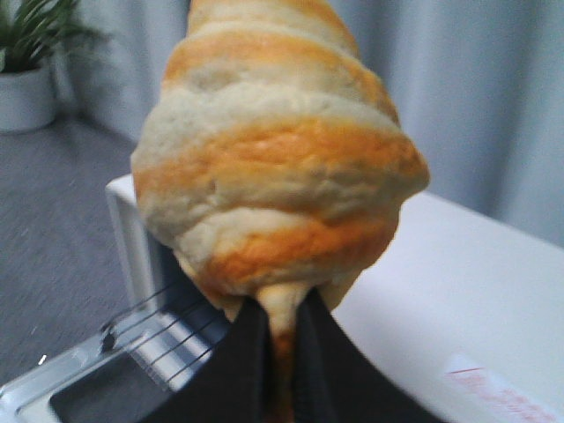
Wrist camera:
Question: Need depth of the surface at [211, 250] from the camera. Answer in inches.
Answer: 4.1 inches

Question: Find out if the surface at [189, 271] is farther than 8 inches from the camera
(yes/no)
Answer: no

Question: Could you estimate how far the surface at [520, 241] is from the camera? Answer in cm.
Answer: 32.8 centimeters

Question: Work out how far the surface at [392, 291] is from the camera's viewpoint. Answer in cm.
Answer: 26.9 centimeters

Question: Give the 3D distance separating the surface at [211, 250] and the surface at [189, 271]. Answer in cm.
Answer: 1.4 centimeters

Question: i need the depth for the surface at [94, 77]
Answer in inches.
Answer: 34.5 inches

